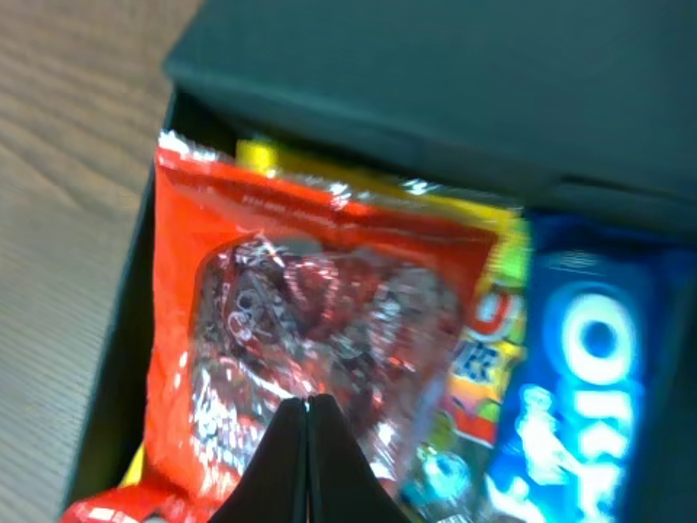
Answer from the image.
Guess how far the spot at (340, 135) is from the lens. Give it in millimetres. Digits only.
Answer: 152
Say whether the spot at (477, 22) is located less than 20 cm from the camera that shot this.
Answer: yes
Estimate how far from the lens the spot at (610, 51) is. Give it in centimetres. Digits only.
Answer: 14.3
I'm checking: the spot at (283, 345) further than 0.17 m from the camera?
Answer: no
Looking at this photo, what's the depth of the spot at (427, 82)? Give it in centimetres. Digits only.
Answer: 13.9
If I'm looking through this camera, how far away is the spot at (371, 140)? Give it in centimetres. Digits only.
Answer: 14.9
